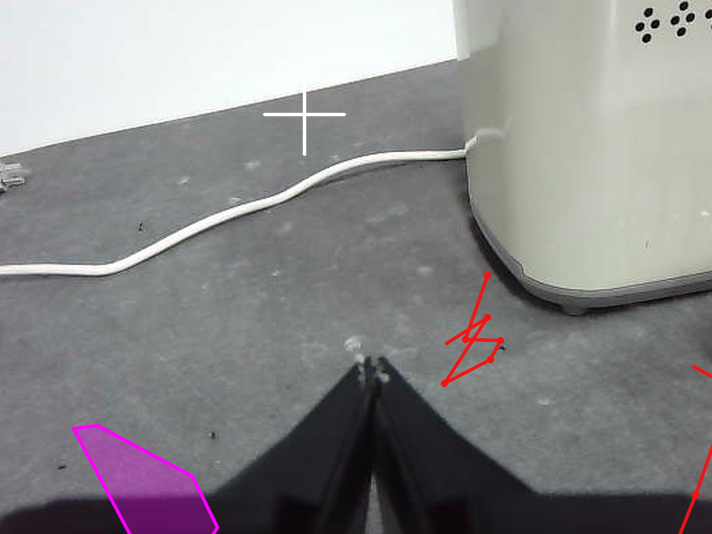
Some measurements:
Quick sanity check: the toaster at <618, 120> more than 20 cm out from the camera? yes
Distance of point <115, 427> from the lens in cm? 30.9 cm from the camera.
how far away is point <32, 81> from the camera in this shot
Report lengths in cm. About 69.4 cm.
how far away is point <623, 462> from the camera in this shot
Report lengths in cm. It's roughly 23.9 cm from the lens.
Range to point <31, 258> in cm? About 48.5 cm from the camera.
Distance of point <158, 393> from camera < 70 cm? yes
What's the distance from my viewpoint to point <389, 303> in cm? I'd say 35.4 cm.
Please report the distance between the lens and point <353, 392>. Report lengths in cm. 11.2 cm or so.
